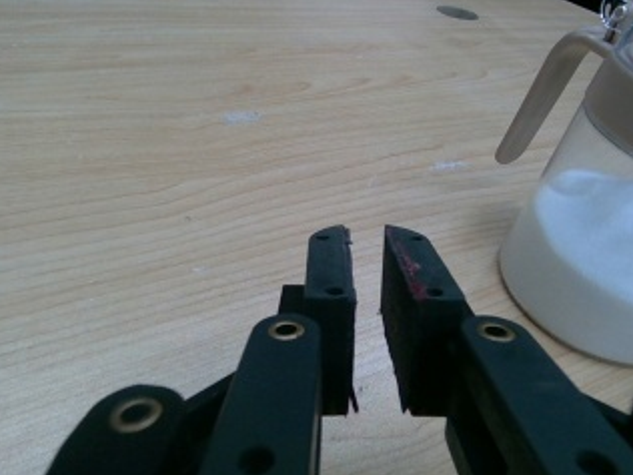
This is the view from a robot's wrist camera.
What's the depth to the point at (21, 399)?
roughly 12.7cm
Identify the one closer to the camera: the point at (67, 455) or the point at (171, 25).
the point at (67, 455)
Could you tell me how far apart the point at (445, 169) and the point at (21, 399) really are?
roughly 21.8cm
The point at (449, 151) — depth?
roughly 26.3cm
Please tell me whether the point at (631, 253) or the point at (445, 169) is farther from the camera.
the point at (445, 169)
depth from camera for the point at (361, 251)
roughly 19.0cm
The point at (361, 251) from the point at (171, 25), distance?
roughly 27.9cm
